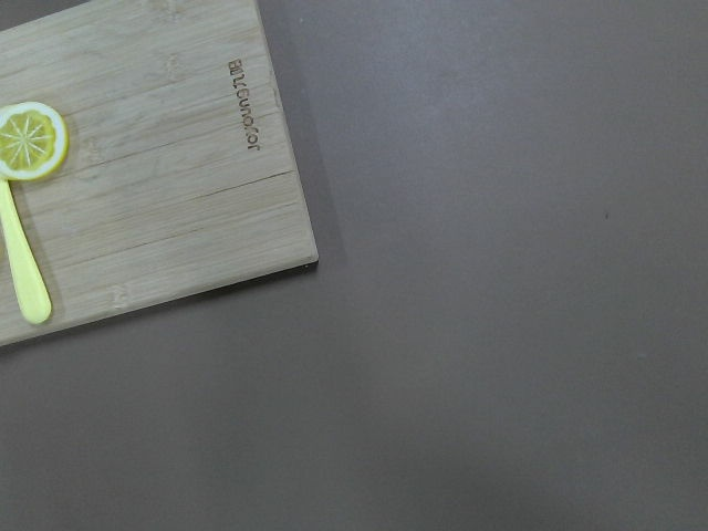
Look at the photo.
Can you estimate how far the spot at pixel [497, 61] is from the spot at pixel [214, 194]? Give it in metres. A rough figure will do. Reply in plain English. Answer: A string stretched from the spot at pixel [214, 194] to the spot at pixel [497, 61] would measure 0.22 meters.
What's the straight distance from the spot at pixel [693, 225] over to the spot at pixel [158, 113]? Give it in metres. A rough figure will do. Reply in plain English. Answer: The vector from the spot at pixel [693, 225] to the spot at pixel [158, 113] has a length of 0.38 meters.
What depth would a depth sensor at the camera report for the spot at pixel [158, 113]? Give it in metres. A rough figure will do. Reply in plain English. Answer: The depth of the spot at pixel [158, 113] is 0.37 meters.
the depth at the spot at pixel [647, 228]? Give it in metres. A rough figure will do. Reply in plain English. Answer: From the lens, the spot at pixel [647, 228] is about 0.34 meters away.
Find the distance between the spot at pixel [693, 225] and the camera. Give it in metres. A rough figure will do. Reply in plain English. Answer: The spot at pixel [693, 225] is at a depth of 0.34 meters.
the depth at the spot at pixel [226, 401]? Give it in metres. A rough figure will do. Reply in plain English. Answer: In this image, the depth of the spot at pixel [226, 401] is roughly 0.36 meters.
